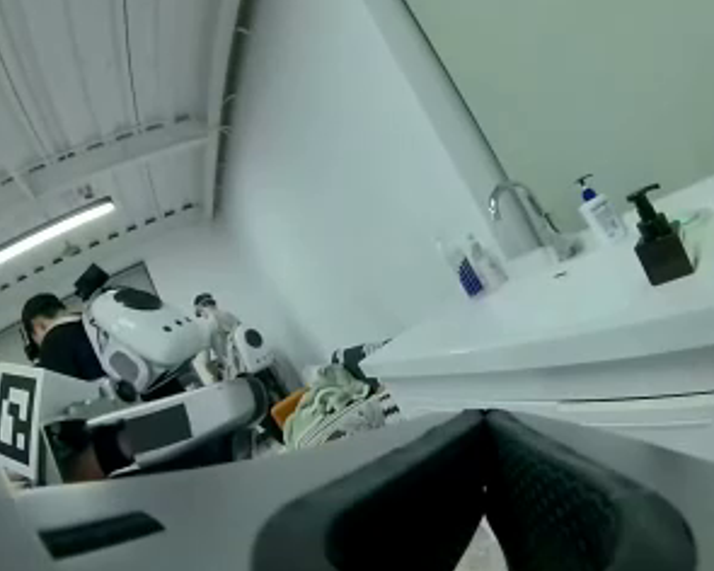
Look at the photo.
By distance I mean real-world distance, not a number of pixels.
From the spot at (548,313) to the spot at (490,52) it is 88.1 cm.
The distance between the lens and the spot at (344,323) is 249.7 cm.
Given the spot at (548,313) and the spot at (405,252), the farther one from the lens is the spot at (405,252).
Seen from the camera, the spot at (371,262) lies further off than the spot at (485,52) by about 84.1 cm.
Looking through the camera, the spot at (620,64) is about 64.4 cm away.
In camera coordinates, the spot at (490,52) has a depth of 94.9 cm.
